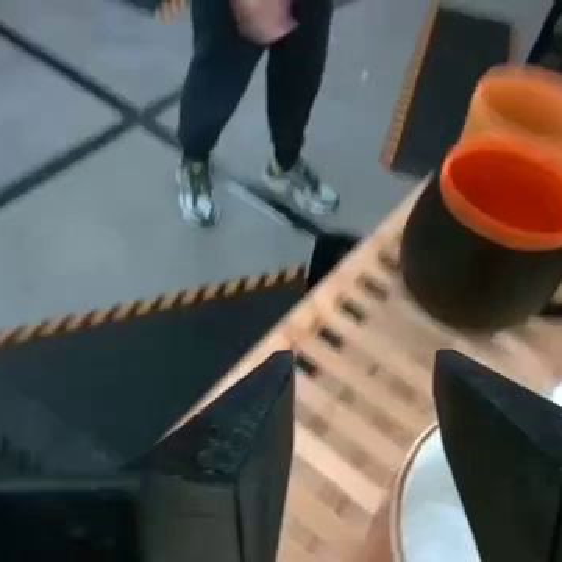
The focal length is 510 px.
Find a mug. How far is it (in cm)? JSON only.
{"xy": [476, 273], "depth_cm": 28.9}
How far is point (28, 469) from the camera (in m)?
0.674
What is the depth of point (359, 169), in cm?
196.3
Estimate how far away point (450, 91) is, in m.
2.387
